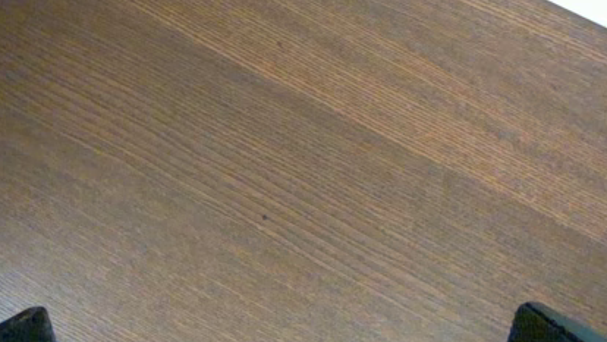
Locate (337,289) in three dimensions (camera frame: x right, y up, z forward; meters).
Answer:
(0.024, -0.085, 0.343)

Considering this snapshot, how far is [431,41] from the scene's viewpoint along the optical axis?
359 millimetres

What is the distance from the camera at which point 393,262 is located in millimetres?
345

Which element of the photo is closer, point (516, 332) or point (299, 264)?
point (516, 332)

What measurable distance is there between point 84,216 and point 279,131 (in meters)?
0.156

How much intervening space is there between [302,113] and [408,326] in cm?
17.0

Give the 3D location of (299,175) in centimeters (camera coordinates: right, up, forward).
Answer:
(-0.3, -0.3, 34.9)

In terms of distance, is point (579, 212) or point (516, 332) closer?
point (516, 332)

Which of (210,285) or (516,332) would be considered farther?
(210,285)

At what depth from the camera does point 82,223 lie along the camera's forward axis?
343mm

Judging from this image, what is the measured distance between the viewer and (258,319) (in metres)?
0.340

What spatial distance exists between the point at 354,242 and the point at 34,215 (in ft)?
0.770

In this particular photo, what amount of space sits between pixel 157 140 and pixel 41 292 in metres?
0.138

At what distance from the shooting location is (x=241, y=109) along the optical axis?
0.352m

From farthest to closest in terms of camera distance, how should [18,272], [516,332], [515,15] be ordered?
[515,15], [18,272], [516,332]

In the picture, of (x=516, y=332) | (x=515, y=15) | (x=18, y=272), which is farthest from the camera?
(x=515, y=15)

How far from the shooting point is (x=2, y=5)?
355 millimetres

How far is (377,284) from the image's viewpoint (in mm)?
344

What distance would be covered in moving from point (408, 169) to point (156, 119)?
19.0 centimetres

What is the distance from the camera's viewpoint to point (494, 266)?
0.346 metres

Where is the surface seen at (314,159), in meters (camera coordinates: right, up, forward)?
(0.008, 0.009, 0.350)

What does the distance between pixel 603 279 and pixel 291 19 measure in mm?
296

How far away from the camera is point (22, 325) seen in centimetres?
8.3
